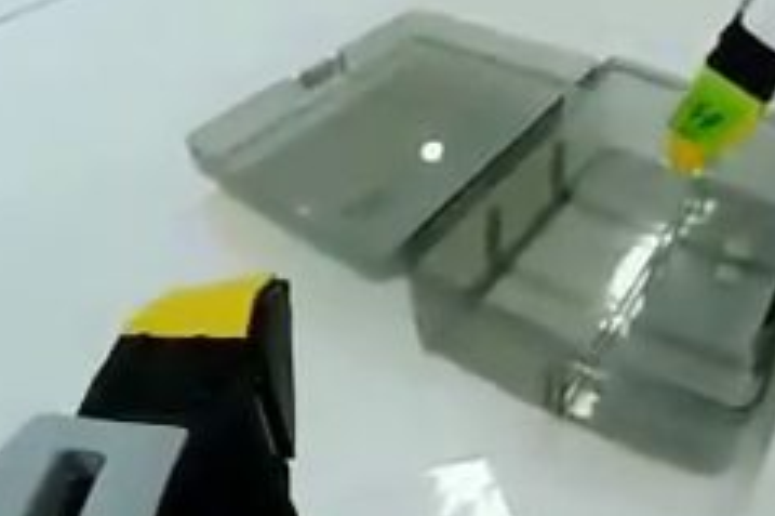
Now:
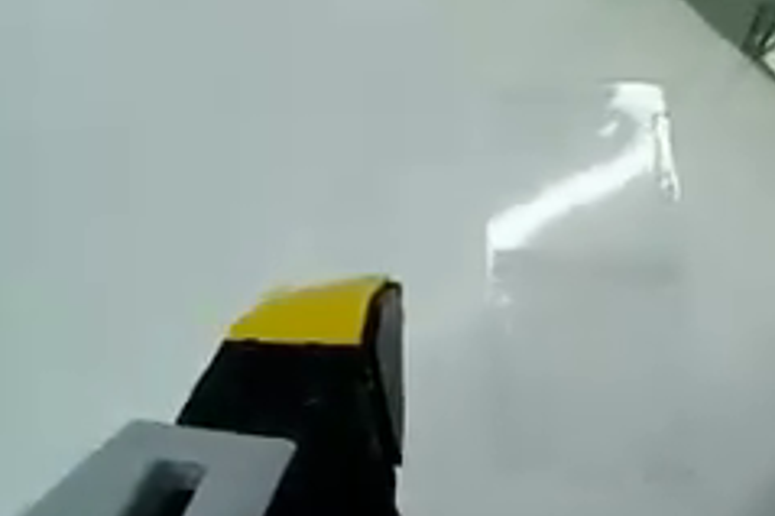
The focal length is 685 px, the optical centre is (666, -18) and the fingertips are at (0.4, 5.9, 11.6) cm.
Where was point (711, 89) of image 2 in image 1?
[530, 450]
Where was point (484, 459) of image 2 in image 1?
out of view
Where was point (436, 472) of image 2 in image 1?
out of view
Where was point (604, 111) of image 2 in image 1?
[437, 496]
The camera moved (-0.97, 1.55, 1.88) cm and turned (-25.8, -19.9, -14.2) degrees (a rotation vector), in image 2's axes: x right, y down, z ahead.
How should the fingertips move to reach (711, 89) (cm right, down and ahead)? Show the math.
Same point in image 1: (530, 450)
Lens distortion: too large to triangulate
Depth by eye ~ 20.4 cm
Right of the camera = (x - centre x) * depth / focal length = (711 - 666) * 20.4 / 685 = 1.3 cm
Down from the camera = (y - centre y) * depth / focal length = (89 - (-18)) * 20.4 / 685 = 3.2 cm
Offset = (right, down, depth) - fingertips = (1.3, 3.2, 20.4) - (0.4, 5.9, 11.6) = (0.9, -2.7, 8.8) cm
Between the fingers? no
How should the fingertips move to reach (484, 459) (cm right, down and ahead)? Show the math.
Same point in image 1: out of view, so can't triangulate
Depth by eye ~ 13.0 cm
Right of the camera ~ -4.3 cm
Down from the camera ~ 11.4 cm
Offset = (right, down, depth) - fingertips = (-4.3, 11.4, 13.0) - (0.4, 5.9, 11.6) = (-4.7, 5.5, 1.4) cm
Between the fingers? no
